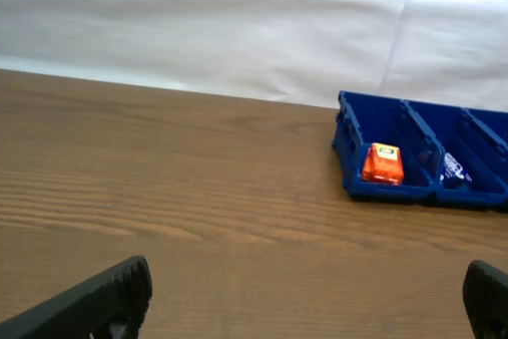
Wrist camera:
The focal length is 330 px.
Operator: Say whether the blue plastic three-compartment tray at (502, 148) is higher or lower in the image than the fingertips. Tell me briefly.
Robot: In the image, the blue plastic three-compartment tray at (502, 148) appears higher than the fingertips.
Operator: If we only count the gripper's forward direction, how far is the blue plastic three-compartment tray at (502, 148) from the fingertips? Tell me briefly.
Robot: It's 0.303 m.
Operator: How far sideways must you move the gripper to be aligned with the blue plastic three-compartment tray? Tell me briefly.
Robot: Looks like 0.227 m right.
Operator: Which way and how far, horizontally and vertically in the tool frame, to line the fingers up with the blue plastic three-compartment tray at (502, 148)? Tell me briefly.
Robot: Shift 0.227 m right and 0.091 m down.
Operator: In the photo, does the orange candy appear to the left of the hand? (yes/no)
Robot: no
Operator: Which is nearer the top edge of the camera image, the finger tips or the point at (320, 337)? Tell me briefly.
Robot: The finger tips are nearer the top of the camera image than the point at (320, 337).
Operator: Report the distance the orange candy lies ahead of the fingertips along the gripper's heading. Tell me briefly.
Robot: Approximately 0.277 m.
